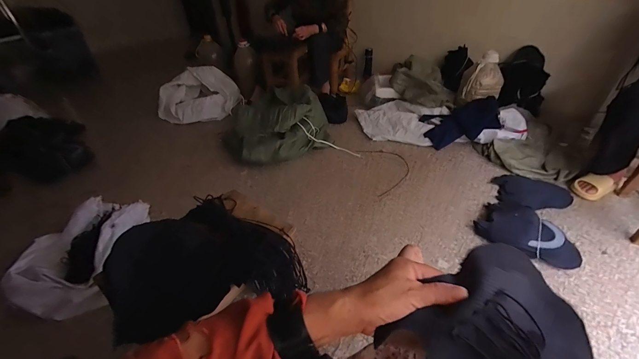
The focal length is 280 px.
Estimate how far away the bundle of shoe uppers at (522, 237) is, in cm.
101.4
